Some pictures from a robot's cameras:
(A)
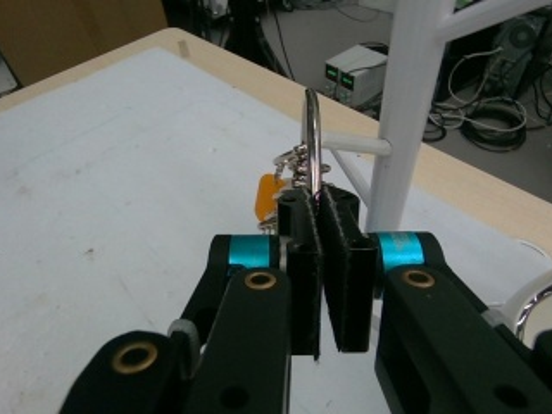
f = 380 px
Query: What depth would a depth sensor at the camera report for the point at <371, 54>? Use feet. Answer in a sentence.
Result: The point at <371, 54> has a depth from the camera of 5.5ft.
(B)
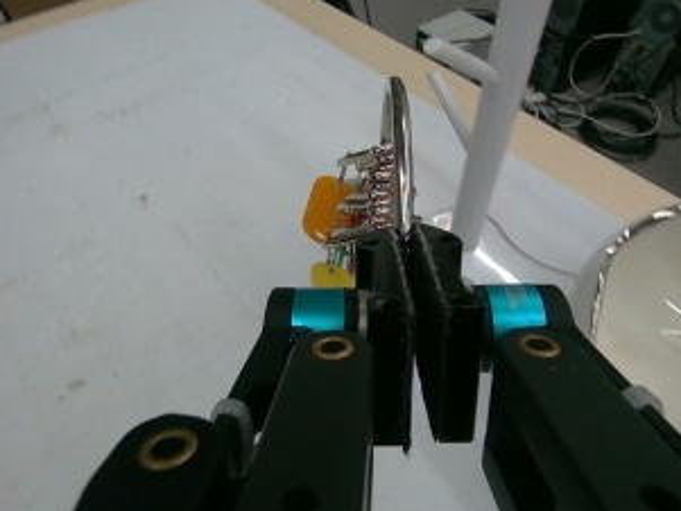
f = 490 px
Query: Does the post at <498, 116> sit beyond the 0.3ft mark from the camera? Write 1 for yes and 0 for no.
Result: 1
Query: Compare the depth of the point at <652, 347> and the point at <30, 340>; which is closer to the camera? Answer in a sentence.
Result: Measured from the camera, the closer of the point at <652, 347> and the point at <30, 340> is the point at <652, 347>.
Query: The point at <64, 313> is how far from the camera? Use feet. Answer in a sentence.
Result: The range from the camera to the point at <64, 313> is 1.0ft.
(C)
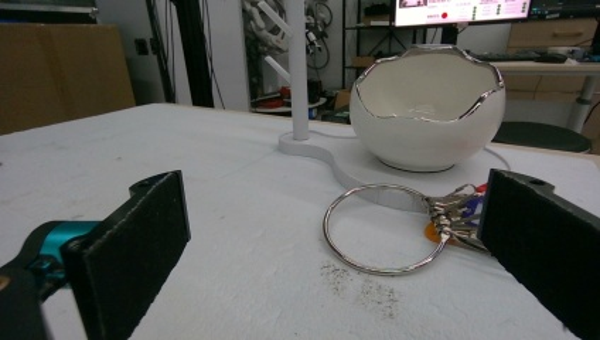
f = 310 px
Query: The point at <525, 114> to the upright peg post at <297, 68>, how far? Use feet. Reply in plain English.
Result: Straight-line distance, the point at <525, 114> to the upright peg post at <297, 68>: 5.8ft.
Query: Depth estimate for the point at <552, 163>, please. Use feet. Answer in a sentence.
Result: The point at <552, 163> is at a depth of 1.1ft.
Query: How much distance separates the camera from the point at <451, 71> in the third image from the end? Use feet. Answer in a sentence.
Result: The camera sees the point at <451, 71> in the third image from the end at a depth of 5.0ft.
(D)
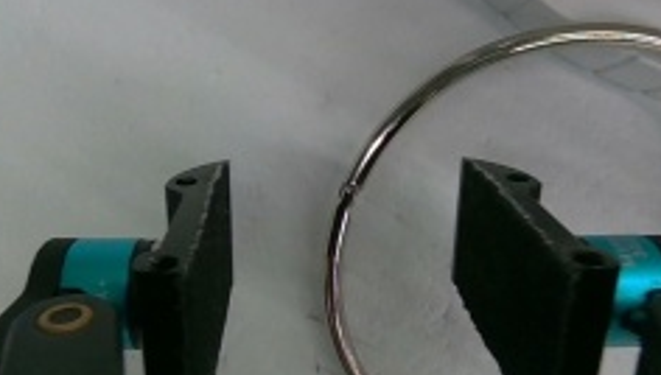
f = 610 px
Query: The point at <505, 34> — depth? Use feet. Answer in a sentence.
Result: From where the picture was taken, the point at <505, 34> is about 0.4ft away.
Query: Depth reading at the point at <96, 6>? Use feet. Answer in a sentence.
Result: The point at <96, 6> is at a depth of 0.4ft.
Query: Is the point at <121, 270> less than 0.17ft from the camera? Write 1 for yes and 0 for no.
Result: 0
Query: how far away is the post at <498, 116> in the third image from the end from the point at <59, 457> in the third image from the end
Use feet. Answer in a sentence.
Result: From the point at <59, 457> in the third image from the end to the post at <498, 116> in the third image from the end it is 0.9ft.
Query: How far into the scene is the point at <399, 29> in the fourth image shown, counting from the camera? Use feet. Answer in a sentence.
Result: Looking through the camera, the point at <399, 29> in the fourth image shown is about 0.4ft away.
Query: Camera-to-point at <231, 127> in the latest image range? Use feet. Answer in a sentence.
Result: The distance from the camera to the point at <231, 127> in the latest image comes out to 0.4ft.
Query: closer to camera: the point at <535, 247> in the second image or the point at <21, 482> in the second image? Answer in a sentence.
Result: Of the point at <535, 247> in the second image and the point at <21, 482> in the second image, the camera is closer to the point at <21, 482> in the second image.
